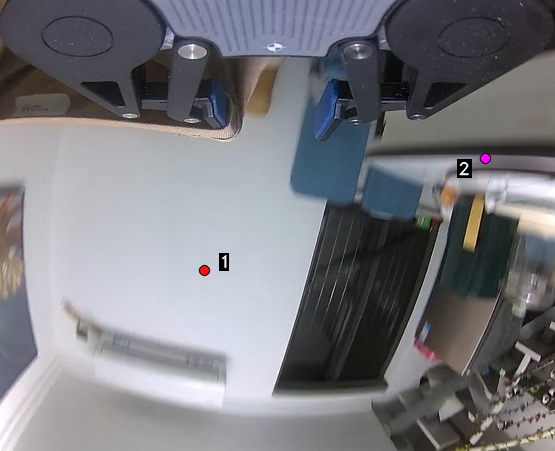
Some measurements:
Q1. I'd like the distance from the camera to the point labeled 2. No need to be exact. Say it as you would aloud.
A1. thirty-seven centimetres

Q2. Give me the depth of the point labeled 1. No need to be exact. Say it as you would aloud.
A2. one hundred fifty-one centimetres

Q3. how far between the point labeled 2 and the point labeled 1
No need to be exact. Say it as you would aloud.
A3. one hundred forty-one centimetres

